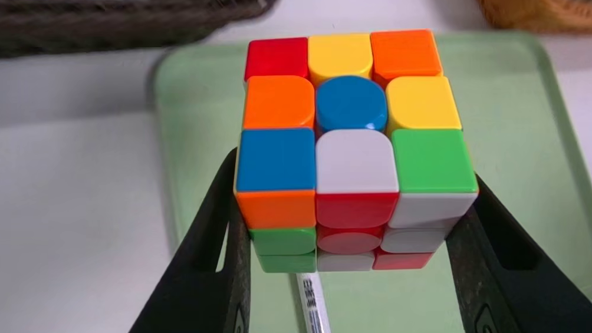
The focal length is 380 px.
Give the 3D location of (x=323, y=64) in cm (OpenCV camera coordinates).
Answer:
(0.8, -3.0, 11.2)

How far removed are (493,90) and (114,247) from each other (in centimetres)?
35.6

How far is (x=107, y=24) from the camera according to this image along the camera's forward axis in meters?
0.19

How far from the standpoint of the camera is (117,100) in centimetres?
27.5

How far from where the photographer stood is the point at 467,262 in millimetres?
96

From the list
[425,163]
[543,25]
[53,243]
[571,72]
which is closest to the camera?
[425,163]

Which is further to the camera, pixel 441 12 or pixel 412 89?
pixel 441 12

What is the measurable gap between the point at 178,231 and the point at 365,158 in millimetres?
198

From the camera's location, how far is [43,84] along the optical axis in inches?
10.42

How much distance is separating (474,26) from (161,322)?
0.41 m

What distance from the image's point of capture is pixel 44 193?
250 millimetres

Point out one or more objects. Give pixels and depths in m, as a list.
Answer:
- orange-tan basket (525,12): 0.330 m
- multicoloured puzzle cube (351,147): 0.097 m
- dark brown basket (112,18): 0.185 m
- green tray (513,147): 0.355 m

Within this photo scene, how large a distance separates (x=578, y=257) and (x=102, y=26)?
425mm

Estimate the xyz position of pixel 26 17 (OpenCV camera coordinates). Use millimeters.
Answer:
(-121, -67, 175)

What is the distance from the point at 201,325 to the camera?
7.3 centimetres

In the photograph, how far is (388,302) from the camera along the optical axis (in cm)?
29.0

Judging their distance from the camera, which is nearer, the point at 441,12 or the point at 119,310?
the point at 119,310

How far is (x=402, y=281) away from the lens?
0.30 metres
